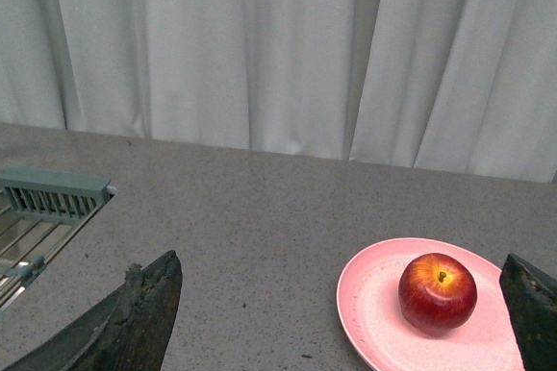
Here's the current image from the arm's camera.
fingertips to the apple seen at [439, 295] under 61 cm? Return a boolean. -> True
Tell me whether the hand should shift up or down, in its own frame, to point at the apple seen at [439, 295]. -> Down
